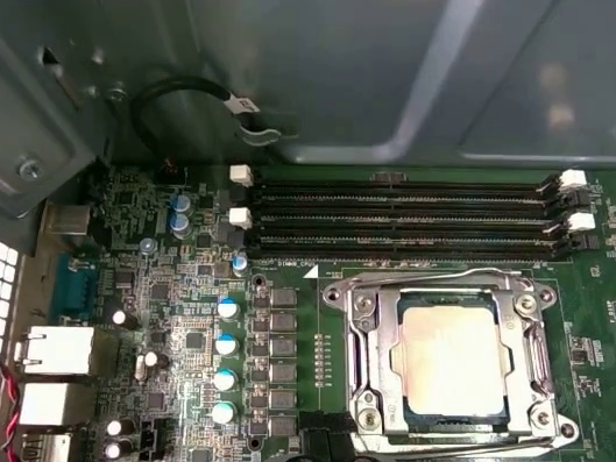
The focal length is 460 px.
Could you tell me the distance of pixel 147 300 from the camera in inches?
7.67

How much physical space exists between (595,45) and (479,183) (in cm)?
7.6

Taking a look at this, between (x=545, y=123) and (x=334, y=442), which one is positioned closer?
(x=334, y=442)

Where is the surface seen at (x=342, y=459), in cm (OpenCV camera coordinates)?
(0.9, 6.0, 11.8)

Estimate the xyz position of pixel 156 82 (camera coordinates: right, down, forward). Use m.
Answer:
(-0.054, -0.053, 0.165)

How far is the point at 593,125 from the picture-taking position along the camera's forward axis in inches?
7.70

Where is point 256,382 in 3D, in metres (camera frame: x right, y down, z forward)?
(-0.021, 0.062, 0.185)

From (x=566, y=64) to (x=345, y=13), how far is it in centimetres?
8.0

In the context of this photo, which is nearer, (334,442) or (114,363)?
(334,442)

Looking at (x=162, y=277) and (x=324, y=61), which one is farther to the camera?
(x=162, y=277)

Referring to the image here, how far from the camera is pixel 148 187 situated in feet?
0.699

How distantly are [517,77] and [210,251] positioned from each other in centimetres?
13.9

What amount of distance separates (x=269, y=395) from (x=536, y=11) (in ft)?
0.525

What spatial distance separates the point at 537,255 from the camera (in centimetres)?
20.7

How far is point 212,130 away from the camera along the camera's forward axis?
0.635 feet

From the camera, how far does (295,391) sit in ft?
0.593

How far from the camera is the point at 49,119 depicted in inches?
5.40

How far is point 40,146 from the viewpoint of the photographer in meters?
0.140

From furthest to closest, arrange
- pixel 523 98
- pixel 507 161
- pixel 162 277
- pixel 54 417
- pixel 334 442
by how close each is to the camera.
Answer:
1. pixel 507 161
2. pixel 162 277
3. pixel 523 98
4. pixel 54 417
5. pixel 334 442

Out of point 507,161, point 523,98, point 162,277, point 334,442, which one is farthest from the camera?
point 507,161

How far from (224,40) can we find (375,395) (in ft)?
0.468

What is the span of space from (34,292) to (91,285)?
1.06 inches

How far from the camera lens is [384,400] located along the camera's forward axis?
179 millimetres
